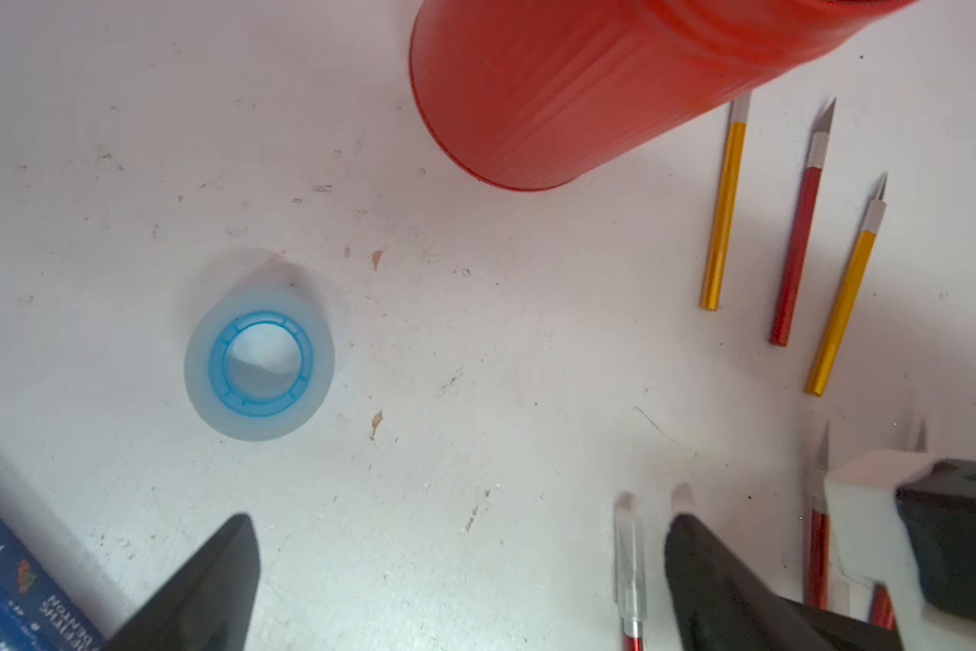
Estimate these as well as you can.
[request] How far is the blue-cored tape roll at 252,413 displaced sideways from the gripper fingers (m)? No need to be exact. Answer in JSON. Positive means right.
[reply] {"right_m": -0.07}
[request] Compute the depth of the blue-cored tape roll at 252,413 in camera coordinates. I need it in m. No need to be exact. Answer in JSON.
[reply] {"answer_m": 0.18}
